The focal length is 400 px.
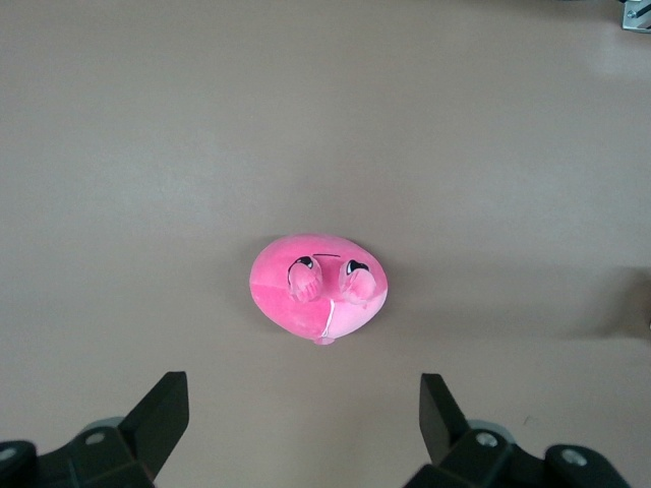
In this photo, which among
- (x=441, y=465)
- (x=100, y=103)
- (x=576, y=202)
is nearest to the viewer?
(x=441, y=465)

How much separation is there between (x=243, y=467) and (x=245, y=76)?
0.626 meters

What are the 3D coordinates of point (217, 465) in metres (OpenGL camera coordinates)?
(-0.184, -0.358, -0.645)

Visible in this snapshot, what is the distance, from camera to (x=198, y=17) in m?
0.591

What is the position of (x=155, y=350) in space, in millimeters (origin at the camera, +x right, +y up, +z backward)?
(-277, -163, -626)

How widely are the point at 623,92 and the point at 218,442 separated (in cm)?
86.4

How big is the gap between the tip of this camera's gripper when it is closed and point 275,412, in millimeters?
525

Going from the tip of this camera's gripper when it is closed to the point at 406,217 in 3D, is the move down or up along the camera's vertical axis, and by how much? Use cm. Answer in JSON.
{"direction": "up", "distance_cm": 11.2}

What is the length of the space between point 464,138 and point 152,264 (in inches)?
20.84

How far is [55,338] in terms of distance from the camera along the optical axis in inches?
24.35

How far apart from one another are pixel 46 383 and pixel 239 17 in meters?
0.649

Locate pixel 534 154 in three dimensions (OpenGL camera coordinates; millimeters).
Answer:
(328, 151, -625)

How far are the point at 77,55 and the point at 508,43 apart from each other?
65.9cm

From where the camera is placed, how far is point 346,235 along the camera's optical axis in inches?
24.55

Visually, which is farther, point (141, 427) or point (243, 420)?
point (243, 420)

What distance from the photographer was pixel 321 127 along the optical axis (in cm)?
61.0

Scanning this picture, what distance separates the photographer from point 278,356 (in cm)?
63.4

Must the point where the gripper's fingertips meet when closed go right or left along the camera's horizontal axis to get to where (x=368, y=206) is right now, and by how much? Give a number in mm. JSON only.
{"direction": "right", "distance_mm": 73}

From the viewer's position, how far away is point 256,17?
594mm

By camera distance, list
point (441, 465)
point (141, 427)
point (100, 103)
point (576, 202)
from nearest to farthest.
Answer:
point (441, 465)
point (141, 427)
point (100, 103)
point (576, 202)

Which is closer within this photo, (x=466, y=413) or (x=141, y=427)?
(x=141, y=427)

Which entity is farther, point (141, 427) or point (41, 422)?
point (41, 422)

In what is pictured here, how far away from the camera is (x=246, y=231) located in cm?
61.7

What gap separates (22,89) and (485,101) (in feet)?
2.320

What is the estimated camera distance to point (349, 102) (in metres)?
0.608

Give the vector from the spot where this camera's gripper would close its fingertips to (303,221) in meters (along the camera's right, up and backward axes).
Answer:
(-0.029, 0.105, -0.455)

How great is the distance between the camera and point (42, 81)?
0.589 metres
